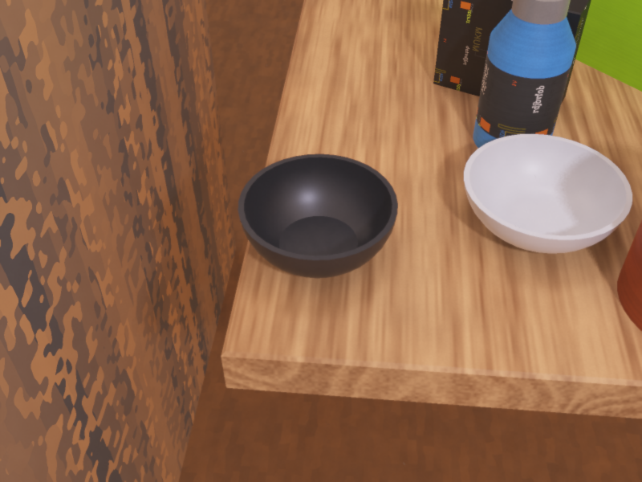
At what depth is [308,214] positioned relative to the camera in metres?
0.407

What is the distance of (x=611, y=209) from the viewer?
1.283 ft

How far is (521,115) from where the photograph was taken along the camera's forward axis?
423 mm

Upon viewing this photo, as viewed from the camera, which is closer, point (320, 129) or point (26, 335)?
point (320, 129)

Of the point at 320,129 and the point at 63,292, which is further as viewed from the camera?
the point at 63,292

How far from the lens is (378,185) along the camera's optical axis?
0.389 meters

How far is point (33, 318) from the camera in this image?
0.535 meters

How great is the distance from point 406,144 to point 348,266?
138 mm

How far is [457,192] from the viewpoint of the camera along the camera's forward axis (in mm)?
428

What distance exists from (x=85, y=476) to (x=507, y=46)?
518 mm

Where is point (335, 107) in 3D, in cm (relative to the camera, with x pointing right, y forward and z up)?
(1.0, 49.2, 9.1)

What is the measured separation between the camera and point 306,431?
1.054 meters

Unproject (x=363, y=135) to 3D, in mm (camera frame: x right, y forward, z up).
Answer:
(27, 469, 68)

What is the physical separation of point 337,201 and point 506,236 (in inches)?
3.75

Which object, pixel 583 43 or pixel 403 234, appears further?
pixel 583 43

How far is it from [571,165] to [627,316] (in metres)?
0.099

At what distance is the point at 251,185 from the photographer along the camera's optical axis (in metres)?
0.383
